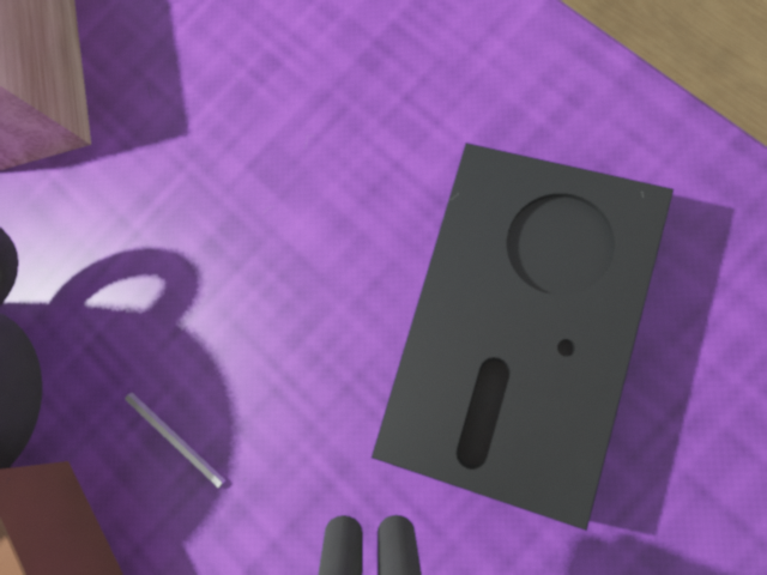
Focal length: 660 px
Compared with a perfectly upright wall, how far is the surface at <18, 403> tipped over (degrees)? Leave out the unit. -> 7
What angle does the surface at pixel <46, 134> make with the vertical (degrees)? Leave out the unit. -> 0
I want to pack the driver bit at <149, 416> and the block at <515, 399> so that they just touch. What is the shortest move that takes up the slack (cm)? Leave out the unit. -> 5.2
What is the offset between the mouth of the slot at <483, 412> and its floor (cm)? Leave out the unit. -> 1.5
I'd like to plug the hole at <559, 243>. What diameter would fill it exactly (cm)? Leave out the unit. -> 3.0
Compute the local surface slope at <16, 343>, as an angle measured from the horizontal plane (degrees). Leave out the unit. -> 82
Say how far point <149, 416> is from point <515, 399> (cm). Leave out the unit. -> 12.0
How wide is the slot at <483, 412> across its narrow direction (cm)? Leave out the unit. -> 0.9
